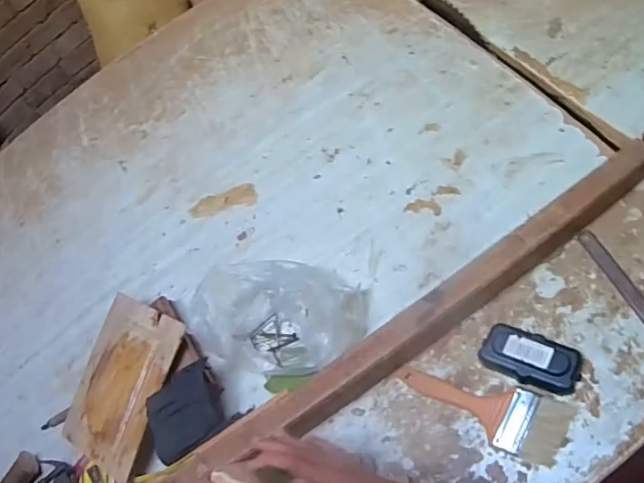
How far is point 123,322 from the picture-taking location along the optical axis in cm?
72.3

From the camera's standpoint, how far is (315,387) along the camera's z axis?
0.586 metres

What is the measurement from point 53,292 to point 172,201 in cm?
28.9

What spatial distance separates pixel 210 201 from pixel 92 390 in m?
0.342

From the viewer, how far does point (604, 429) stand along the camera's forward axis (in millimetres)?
488

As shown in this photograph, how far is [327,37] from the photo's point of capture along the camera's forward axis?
38.24 inches

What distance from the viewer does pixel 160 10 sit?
183.0 centimetres

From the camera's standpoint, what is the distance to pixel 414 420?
571mm

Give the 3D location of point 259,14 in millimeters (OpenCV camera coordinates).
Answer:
(-149, -481, 1104)

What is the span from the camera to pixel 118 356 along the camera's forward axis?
0.695m

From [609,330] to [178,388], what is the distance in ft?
1.655

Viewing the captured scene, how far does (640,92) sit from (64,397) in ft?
3.227

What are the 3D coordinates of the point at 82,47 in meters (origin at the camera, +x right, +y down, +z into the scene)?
(-1.060, -0.801, 2.086)

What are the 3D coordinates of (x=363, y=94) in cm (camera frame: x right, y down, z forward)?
(6.2, -23.4, 85.2)

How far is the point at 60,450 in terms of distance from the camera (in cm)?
71.5

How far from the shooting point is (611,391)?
0.505 meters
